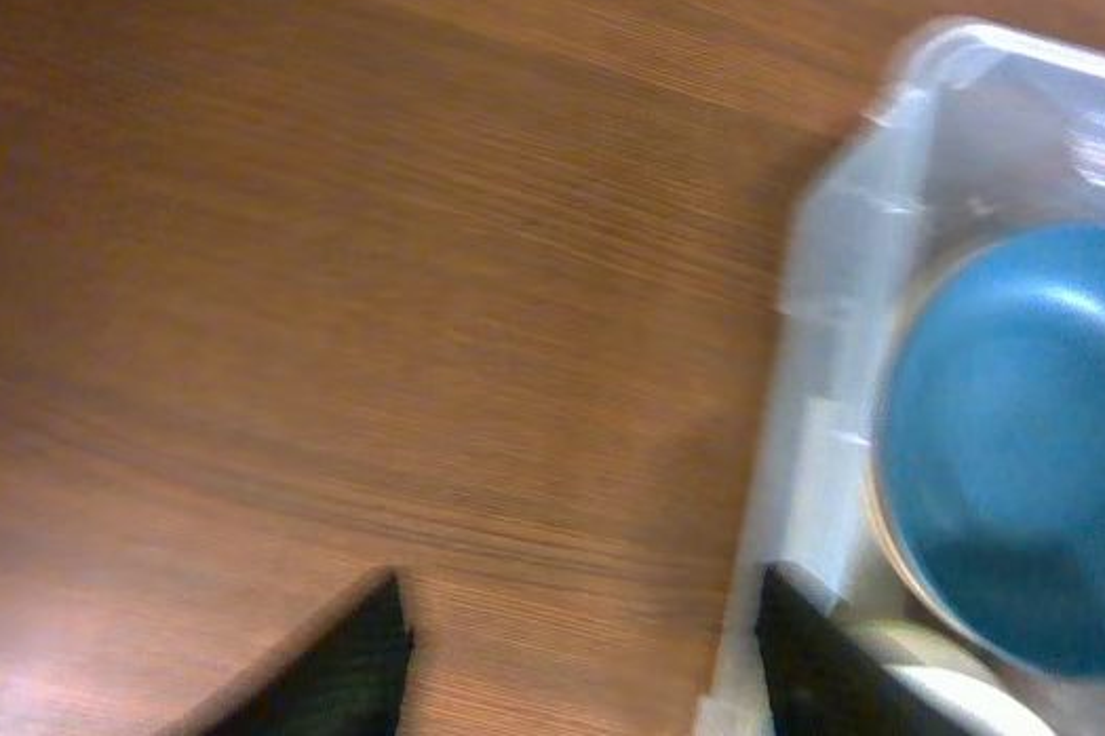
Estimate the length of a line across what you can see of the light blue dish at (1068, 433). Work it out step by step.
True size ≈ 20.1 cm
Edges: (1069, 226), (1069, 673)
Size in pixels = 673 − 226 = 447 px
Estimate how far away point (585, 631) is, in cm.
35.2
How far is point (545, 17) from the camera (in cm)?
37.0
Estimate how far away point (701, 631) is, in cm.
35.7
